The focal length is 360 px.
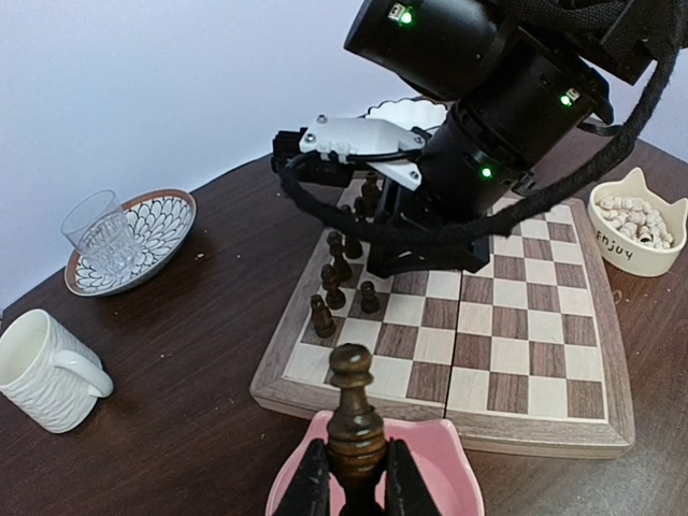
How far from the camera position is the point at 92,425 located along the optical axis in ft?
0.859

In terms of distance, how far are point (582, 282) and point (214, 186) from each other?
51.7cm

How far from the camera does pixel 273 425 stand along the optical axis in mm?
257

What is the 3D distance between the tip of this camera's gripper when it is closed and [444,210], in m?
0.153

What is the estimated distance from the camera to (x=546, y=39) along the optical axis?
0.123 metres

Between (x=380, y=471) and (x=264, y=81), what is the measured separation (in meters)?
0.608

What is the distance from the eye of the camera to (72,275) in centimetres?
37.8

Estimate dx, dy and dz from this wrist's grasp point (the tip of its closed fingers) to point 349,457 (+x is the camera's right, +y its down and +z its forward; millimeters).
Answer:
(-2, -7, -12)

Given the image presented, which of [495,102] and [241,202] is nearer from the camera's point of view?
[495,102]

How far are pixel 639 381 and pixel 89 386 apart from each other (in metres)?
0.488

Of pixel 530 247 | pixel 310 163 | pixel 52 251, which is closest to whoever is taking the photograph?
pixel 310 163

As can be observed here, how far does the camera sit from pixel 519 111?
0.489ft

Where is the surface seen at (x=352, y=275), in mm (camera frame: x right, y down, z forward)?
(-2, 6, 325)

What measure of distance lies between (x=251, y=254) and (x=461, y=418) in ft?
0.947

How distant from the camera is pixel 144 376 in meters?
0.299

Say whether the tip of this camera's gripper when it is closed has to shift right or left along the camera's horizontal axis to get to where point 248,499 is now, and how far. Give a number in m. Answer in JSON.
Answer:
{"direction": "left", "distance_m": 0.076}

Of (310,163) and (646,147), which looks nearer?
(310,163)

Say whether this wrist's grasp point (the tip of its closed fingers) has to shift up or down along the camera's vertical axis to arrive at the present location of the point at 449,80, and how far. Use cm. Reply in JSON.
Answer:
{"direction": "up", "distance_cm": 13.4}

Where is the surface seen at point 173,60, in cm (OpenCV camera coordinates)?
(-27.0, -31.0, 43.4)

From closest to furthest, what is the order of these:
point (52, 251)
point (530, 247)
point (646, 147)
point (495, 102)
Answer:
point (495, 102) < point (530, 247) < point (52, 251) < point (646, 147)

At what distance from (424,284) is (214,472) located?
230 mm

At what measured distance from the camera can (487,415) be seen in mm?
217

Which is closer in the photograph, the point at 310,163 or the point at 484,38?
the point at 484,38

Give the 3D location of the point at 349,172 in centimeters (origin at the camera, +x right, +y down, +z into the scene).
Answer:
(-0.3, -5.9, 21.8)

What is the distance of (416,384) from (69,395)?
1.003 ft

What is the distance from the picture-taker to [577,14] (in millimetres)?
104

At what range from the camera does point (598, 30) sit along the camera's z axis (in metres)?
0.104
